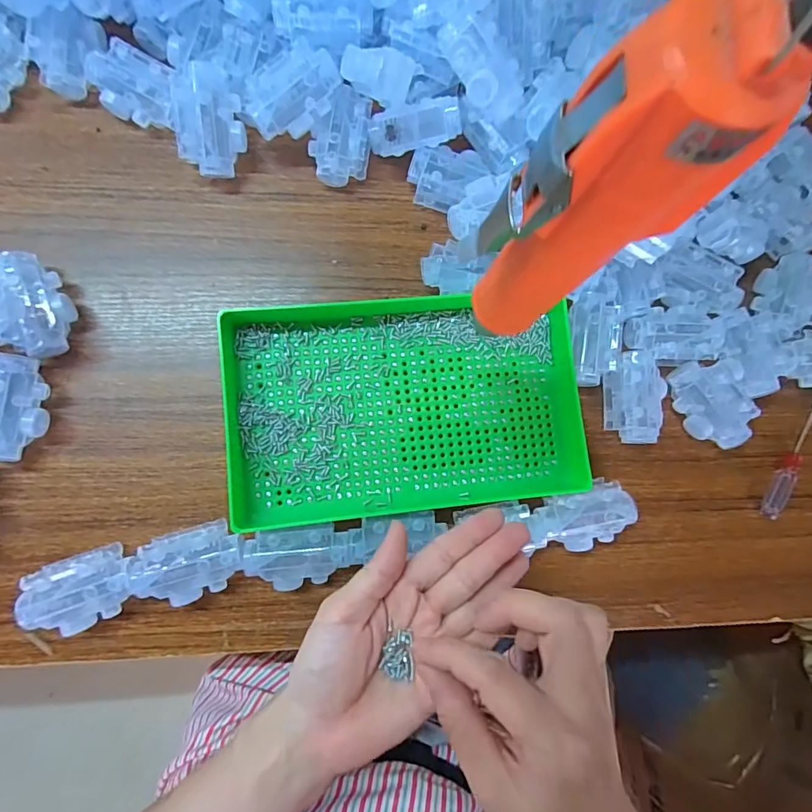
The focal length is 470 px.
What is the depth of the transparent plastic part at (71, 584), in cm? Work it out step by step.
Edge pixels: (13, 616), (127, 578)
True size ≈ 7.9 cm
Apparent size = √((127 - 13)² + (616 - 578)²) = 120 px
Distance from the camera = focal length · true size / apparent size = 470 · 7.9 / 120 = 30.9 cm
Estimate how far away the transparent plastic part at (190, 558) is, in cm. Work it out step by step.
Edge pixels: (128, 585), (239, 550)
True size ≈ 7.9 cm
Apparent size = √((239 - 128)² + (585 - 550)²) = 116 px
Distance from the camera = focal length · true size / apparent size = 470 · 7.9 / 116 = 32.0 cm
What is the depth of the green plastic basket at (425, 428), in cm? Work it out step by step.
Edge pixels: (223, 421), (579, 397)
True size ≈ 25.9 cm
Apparent size = √((579 - 223)² + (421 - 397)²) = 357 px
Distance from the camera = focal length · true size / apparent size = 470 · 25.9 / 357 = 34.1 cm
